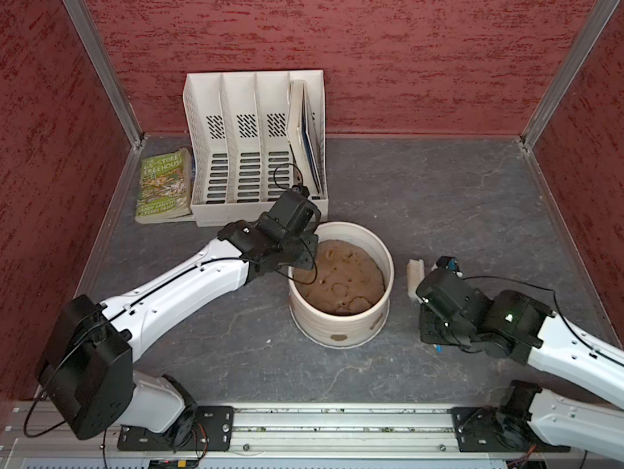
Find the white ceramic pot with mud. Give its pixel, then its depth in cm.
(343, 302), 80.0 cm
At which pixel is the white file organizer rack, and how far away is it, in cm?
(260, 136), 113.9 cm
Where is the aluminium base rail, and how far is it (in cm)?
(257, 429), 76.9 cm
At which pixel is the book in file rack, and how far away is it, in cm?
(305, 141), 92.0 cm
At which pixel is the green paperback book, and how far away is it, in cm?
(164, 194), 104.9 cm
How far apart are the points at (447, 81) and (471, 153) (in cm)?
23.2
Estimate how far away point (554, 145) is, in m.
1.169
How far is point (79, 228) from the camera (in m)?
0.988
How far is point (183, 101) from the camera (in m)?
0.943
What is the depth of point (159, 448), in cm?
73.2
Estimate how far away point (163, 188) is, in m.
1.059
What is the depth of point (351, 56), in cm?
105.9
